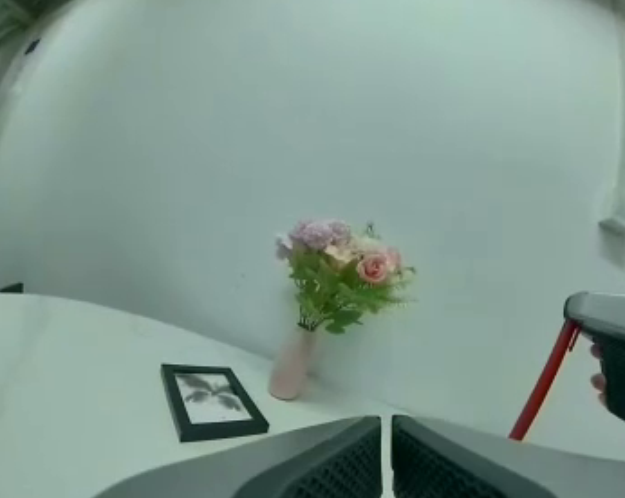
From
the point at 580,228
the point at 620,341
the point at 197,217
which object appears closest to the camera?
the point at 620,341

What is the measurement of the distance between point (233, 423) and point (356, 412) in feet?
0.778

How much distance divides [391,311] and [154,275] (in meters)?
0.609

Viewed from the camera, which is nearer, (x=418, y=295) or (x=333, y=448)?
(x=333, y=448)

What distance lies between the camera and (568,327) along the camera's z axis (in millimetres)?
150

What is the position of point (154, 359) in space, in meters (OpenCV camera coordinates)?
(-0.271, 0.174, 0.425)

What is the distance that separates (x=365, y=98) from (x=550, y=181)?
472 millimetres

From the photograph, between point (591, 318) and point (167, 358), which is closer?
point (591, 318)

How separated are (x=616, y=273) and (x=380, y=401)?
638 millimetres

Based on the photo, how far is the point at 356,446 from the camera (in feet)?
0.252

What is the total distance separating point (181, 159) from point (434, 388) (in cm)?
84.7

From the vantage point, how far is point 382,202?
56.4cm

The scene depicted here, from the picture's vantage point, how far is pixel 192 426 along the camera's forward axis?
0.936 ft

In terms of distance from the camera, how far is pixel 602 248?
1.317 ft

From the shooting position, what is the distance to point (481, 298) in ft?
1.554

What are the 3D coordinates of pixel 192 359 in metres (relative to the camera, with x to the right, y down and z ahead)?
(-0.223, 0.191, 0.470)

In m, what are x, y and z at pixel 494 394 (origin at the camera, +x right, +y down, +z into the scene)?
(0.368, 0.304, 0.433)

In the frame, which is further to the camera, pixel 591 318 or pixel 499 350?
pixel 499 350

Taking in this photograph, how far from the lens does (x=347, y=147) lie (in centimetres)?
60.7

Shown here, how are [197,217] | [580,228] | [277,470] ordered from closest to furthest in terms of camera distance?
[277,470], [580,228], [197,217]

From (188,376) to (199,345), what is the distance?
148mm

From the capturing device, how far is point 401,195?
21.81 inches

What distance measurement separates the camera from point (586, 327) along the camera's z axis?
136 millimetres
